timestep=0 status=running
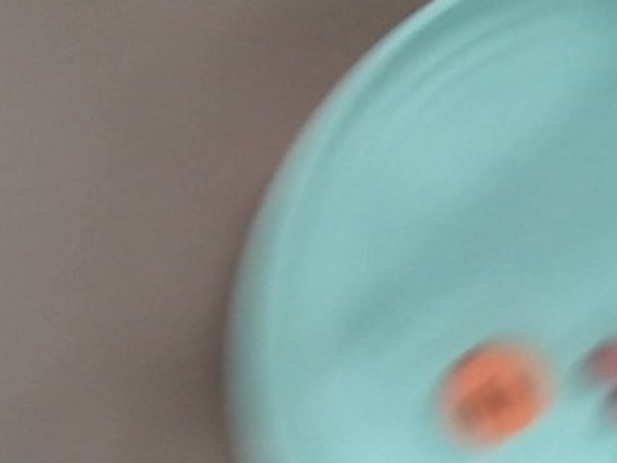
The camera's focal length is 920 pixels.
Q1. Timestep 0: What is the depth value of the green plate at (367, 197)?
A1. 231 mm or so.

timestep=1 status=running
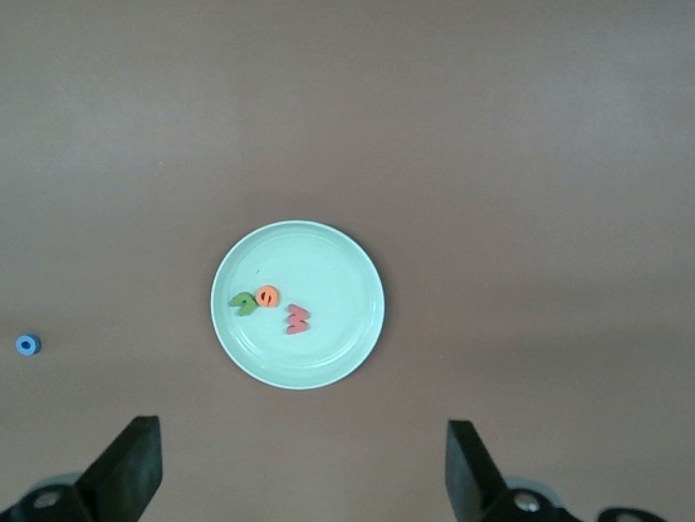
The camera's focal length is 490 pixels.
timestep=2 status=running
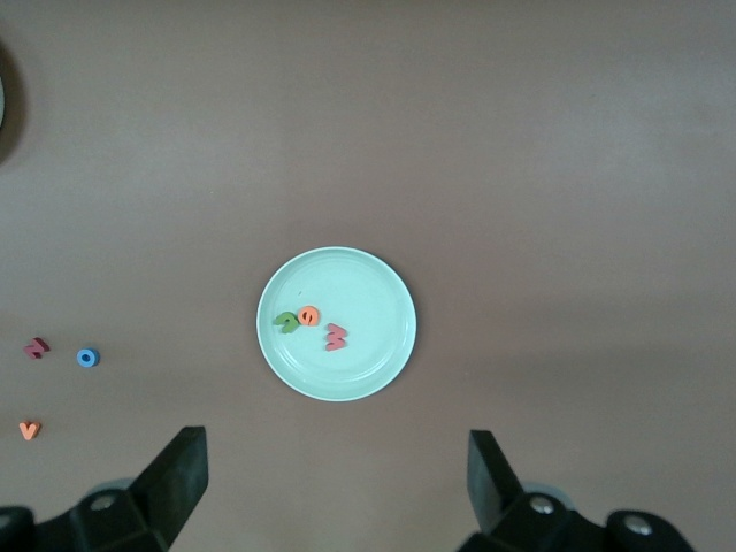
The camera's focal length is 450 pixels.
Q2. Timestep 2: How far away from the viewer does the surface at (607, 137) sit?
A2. 534 mm from the camera.

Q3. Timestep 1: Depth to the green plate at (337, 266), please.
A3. That's 567 mm.

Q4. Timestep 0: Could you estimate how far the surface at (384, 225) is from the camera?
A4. Looks like 234 mm.

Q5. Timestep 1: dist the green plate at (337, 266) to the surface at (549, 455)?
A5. About 356 mm.

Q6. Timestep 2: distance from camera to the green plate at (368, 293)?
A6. I'd say 566 mm.

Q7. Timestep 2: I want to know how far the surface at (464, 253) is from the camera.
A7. Roughly 560 mm.

